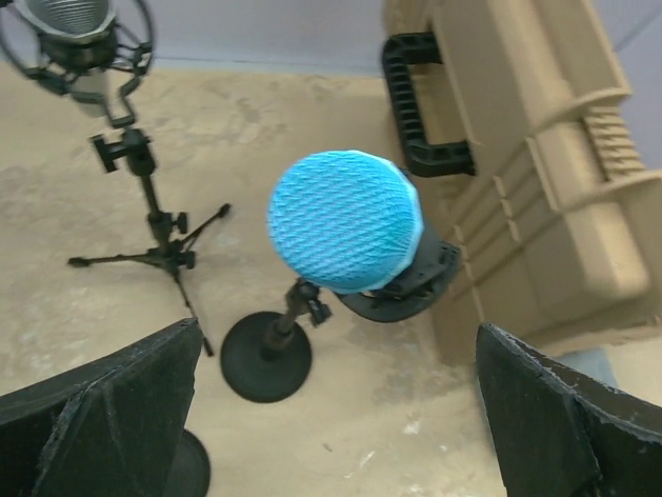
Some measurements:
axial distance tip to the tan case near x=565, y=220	10.6 cm
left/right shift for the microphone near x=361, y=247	0.7 cm right
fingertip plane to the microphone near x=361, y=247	1.0 cm
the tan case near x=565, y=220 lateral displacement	12.4 cm right
